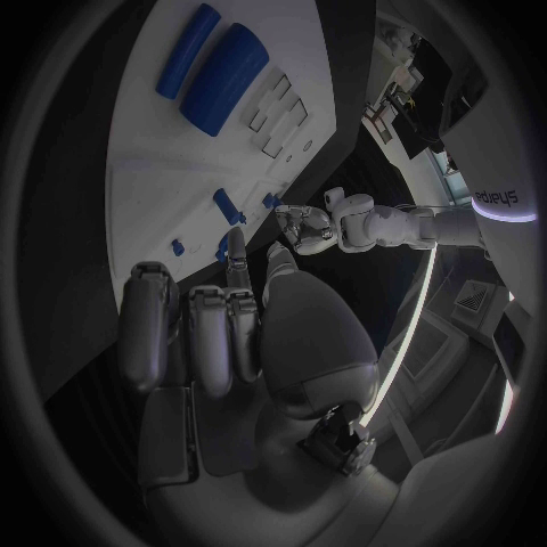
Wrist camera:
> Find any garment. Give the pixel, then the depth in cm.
No garment in view.
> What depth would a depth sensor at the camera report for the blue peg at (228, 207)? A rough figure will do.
19 centimetres.
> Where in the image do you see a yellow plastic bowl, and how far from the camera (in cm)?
Not in view.
